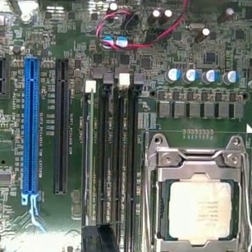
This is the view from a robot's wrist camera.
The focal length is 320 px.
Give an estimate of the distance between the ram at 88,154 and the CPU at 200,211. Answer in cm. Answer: 8.6 centimeters.
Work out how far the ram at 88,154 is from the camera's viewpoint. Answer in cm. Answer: 22.3 centimeters.
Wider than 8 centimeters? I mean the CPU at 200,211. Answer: No.
